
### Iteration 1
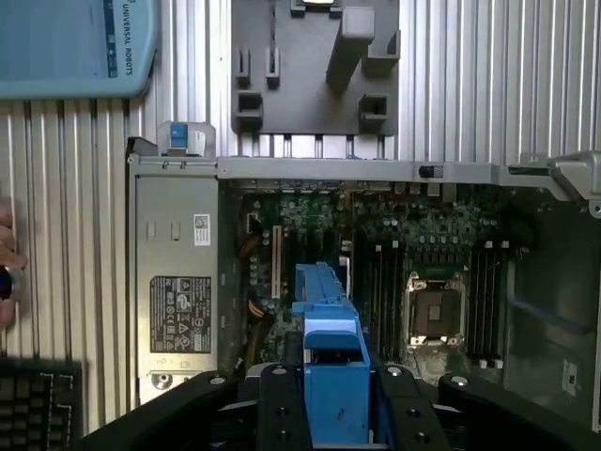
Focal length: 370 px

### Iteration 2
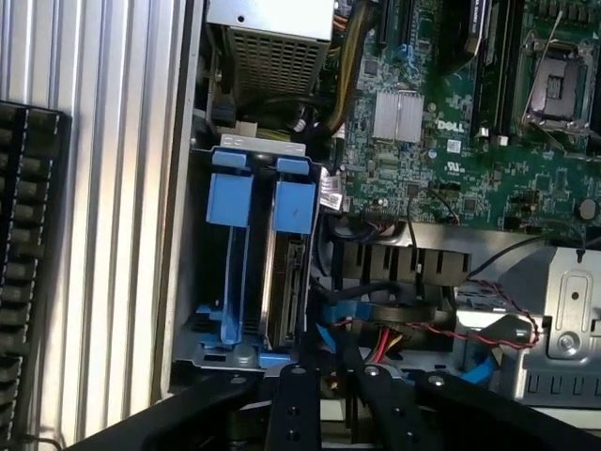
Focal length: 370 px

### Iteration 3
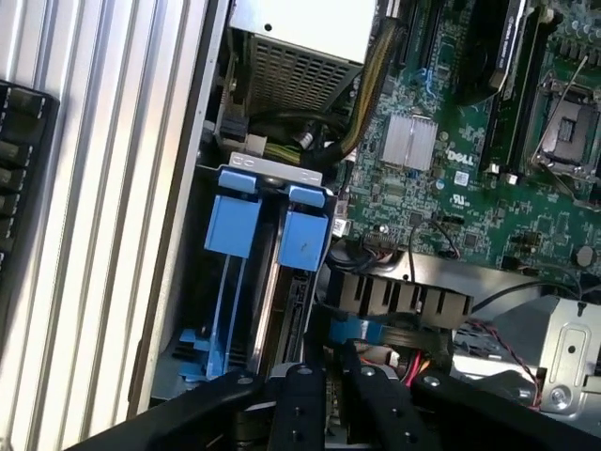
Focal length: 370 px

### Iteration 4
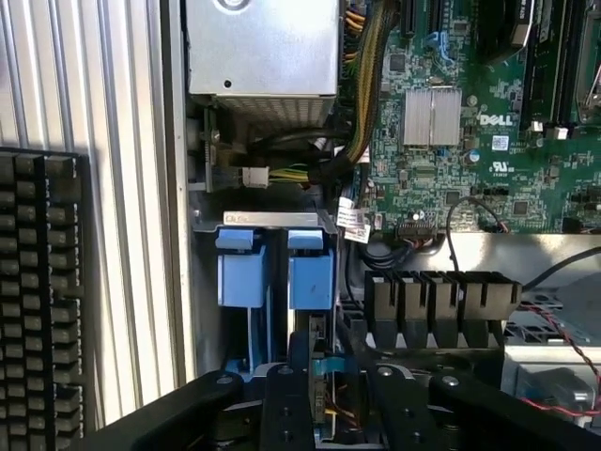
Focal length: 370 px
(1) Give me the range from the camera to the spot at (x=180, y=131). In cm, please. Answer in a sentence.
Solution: The camera depth at the spot at (x=180, y=131) is 16 centimeters.
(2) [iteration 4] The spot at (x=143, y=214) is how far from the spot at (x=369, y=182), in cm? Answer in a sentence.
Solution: The spot at (x=369, y=182) and the spot at (x=143, y=214) sit about 21 centimeters from each other.
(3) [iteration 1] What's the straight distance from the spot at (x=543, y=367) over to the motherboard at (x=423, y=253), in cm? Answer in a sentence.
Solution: Taking depth into account, the spot at (x=543, y=367) and the motherboard at (x=423, y=253) are 17 centimeters apart.
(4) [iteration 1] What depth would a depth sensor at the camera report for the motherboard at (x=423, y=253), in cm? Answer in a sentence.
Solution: Looking through the camera, the motherboard at (x=423, y=253) is about 45 centimeters away.
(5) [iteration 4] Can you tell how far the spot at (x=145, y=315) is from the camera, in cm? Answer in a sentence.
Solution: Relative to the camera, the spot at (x=145, y=315) sits at a depth of 36 centimeters.
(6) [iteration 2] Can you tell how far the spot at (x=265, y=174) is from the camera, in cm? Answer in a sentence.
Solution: The spot at (x=265, y=174) has a depth from the camera of 22 centimeters.
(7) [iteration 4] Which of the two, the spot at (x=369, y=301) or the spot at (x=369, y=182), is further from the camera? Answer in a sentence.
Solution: Between the spot at (x=369, y=182) and the spot at (x=369, y=301), the one that lies farther from the camera is the spot at (x=369, y=182).
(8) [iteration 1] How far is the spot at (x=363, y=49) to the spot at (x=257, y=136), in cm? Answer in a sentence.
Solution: A straight line from the spot at (x=363, y=49) to the spot at (x=257, y=136) would be 17 centimeters long.
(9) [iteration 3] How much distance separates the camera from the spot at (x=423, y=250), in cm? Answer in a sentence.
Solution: From the lens, the spot at (x=423, y=250) is about 34 centimeters away.
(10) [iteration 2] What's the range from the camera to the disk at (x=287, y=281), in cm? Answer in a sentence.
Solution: From where the picture was taken, the disk at (x=287, y=281) is about 21 centimeters away.
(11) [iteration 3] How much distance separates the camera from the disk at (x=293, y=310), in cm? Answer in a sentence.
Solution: The z-distance from the camera to the disk at (x=293, y=310) is 19 centimeters.
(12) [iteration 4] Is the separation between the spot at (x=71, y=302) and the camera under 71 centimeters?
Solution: Yes.
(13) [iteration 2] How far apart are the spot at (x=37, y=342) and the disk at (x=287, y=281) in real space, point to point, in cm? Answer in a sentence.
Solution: The estimated distance from the disk at (x=287, y=281) to the spot at (x=37, y=342) is 27 centimeters.
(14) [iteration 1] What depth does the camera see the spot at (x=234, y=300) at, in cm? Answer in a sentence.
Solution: From the lens, the spot at (x=234, y=300) is about 37 centimeters away.
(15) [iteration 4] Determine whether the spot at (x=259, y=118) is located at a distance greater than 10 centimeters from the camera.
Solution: Yes.
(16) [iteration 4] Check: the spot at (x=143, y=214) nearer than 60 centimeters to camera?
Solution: Yes.
